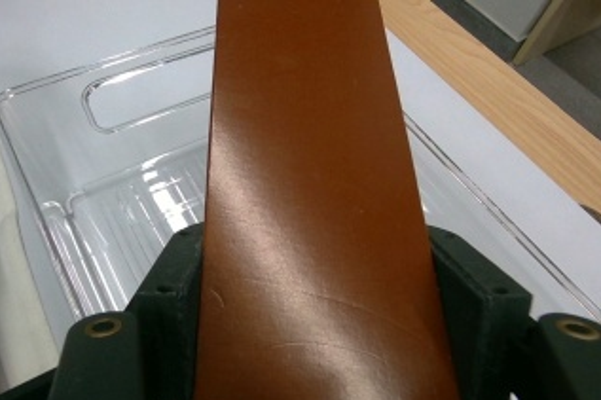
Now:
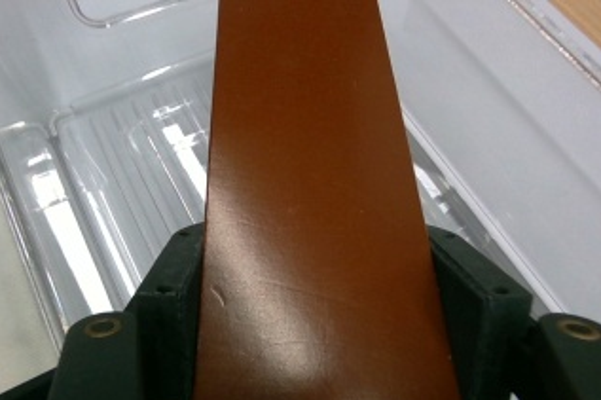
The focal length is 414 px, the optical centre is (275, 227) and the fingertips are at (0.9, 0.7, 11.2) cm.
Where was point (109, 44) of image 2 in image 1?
[115, 143]
